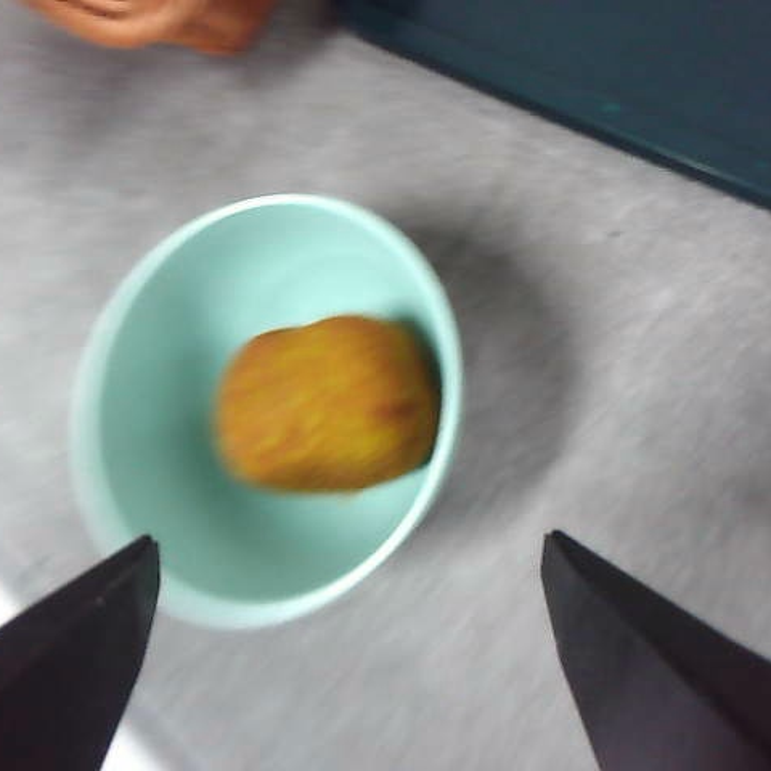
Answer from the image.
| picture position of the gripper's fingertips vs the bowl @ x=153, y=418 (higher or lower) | Lower. |
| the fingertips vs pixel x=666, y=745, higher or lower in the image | Higher. |
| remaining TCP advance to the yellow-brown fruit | 9 centimetres. |
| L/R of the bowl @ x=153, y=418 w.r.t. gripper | Left. |
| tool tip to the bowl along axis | 11 centimetres. |
